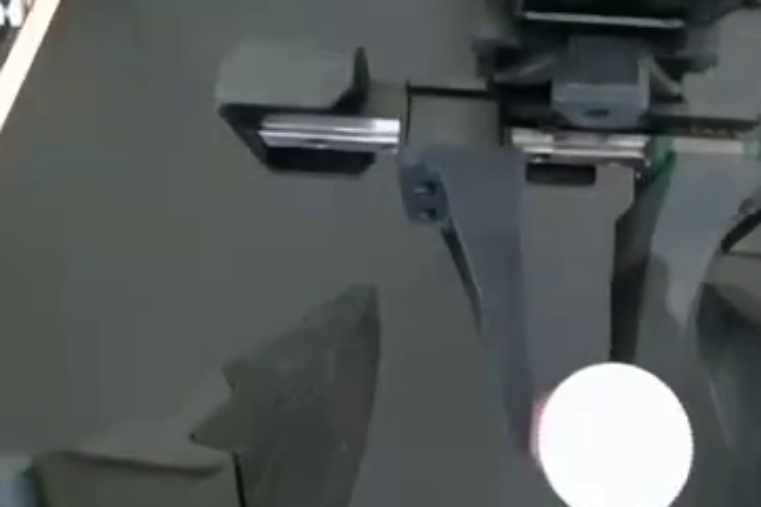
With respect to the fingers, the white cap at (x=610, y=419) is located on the right.
